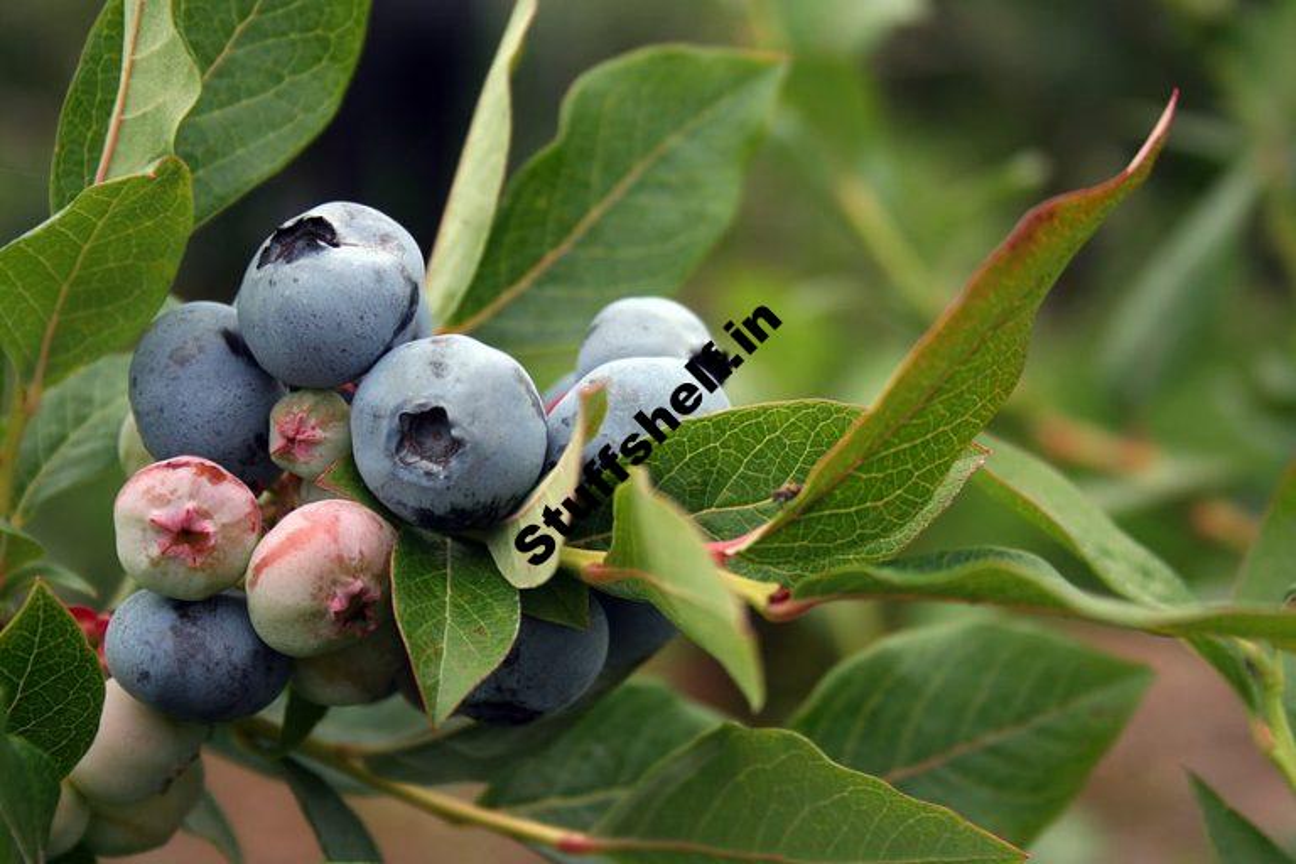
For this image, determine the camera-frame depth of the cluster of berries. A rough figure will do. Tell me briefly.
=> Depth: 0.18 metres.
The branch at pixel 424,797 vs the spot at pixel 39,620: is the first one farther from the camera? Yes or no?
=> Yes.
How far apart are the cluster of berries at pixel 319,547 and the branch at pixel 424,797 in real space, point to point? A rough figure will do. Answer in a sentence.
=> It comes to 0.05 metres.
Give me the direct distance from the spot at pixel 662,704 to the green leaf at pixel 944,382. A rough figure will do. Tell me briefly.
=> Around 0.07 metres, point to point.
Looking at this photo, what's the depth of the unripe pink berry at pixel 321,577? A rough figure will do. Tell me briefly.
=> 0.18 metres or so.
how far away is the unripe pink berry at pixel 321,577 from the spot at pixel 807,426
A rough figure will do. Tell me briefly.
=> Best guess: 0.04 metres.
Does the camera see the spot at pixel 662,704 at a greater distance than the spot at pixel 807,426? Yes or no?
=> Yes.
